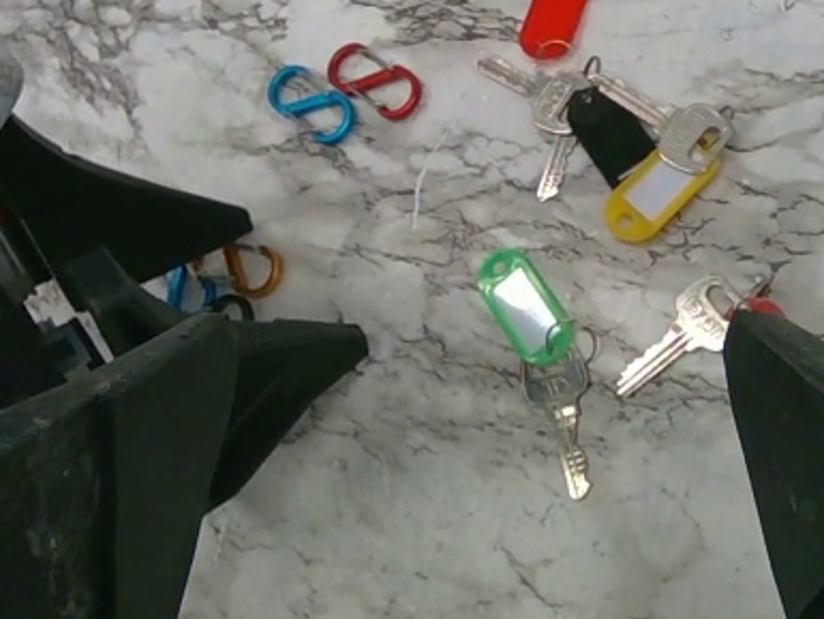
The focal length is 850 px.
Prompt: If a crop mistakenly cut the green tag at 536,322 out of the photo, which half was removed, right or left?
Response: right

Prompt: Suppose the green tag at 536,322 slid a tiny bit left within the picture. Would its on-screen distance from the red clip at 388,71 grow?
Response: no

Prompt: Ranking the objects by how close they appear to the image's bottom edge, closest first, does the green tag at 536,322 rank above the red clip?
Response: yes

